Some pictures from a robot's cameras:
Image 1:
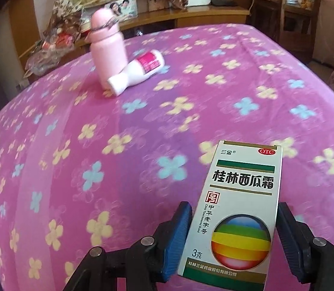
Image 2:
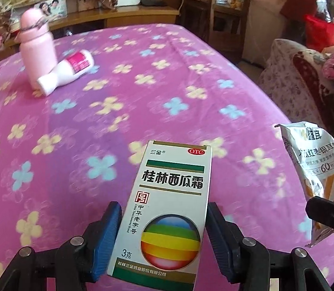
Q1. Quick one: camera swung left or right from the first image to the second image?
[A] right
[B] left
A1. [A] right

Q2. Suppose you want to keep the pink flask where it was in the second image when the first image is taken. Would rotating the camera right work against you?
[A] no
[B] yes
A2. [A] no

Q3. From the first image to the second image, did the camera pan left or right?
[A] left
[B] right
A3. [B] right

